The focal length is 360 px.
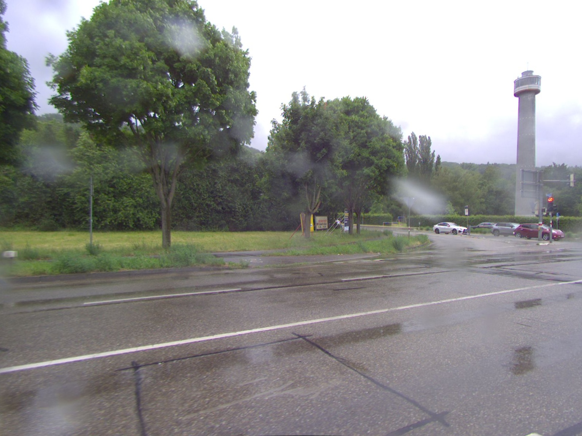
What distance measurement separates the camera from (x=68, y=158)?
42017mm

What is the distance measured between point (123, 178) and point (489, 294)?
4016 cm

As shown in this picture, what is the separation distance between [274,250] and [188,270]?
16.2ft

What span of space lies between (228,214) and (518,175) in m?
32.2

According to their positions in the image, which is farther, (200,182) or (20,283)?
(200,182)

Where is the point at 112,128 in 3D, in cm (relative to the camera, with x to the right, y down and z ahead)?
(-677, -327, 1392)

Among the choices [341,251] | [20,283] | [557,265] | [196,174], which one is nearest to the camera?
[20,283]

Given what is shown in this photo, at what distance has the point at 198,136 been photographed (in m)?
16.6

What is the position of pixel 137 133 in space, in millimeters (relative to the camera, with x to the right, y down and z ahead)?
(-7522, -4004, 17929)

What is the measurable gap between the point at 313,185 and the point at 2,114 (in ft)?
48.7

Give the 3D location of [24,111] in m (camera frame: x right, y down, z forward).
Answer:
(-9.94, -3.83, 13.86)

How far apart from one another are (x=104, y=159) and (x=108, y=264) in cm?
3645

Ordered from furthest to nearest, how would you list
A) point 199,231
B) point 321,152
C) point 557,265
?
point 199,231
point 321,152
point 557,265

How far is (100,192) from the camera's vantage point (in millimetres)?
38885

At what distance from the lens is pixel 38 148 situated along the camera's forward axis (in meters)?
40.0

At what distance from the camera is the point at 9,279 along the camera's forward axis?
29.2 feet

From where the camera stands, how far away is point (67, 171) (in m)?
40.1

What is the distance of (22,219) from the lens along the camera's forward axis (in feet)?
125

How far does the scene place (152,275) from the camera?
34.7 feet

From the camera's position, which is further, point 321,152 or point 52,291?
point 321,152

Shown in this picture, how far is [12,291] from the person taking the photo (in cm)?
913

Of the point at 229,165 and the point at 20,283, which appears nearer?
the point at 20,283

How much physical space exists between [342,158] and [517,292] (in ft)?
71.3
